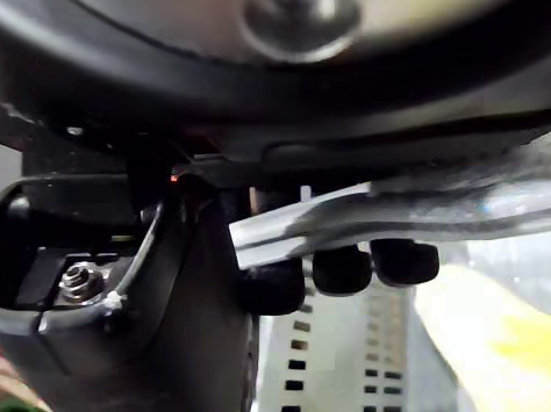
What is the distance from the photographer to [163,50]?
43mm

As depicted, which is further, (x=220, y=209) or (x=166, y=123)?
(x=220, y=209)

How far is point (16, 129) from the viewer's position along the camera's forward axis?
0.189ft

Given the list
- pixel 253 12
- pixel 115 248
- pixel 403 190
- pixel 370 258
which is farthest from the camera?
pixel 370 258

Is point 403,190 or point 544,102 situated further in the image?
point 403,190

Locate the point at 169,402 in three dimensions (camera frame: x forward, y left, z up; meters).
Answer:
(0.063, 0.020, -0.037)

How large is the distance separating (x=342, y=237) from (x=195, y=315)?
44 millimetres

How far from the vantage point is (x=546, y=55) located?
0.045 meters

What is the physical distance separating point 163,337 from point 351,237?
54mm

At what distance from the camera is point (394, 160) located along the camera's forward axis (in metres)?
0.067

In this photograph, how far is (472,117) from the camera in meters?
0.053

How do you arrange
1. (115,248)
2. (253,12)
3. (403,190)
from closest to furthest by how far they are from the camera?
(253,12) < (115,248) < (403,190)

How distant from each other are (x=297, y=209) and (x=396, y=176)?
0.088ft

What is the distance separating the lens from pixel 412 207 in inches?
3.35

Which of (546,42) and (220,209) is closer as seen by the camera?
(546,42)

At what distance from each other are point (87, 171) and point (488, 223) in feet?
0.265

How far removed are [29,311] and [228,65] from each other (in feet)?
0.154

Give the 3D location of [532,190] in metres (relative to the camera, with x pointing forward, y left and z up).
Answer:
(0.074, -0.053, 0.003)

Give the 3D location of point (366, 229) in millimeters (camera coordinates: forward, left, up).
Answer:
(90, -23, -6)

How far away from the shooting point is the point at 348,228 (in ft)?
0.301

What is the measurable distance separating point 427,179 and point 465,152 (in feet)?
0.060

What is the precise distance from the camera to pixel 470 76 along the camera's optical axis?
1.79 inches

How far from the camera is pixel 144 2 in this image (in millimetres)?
40
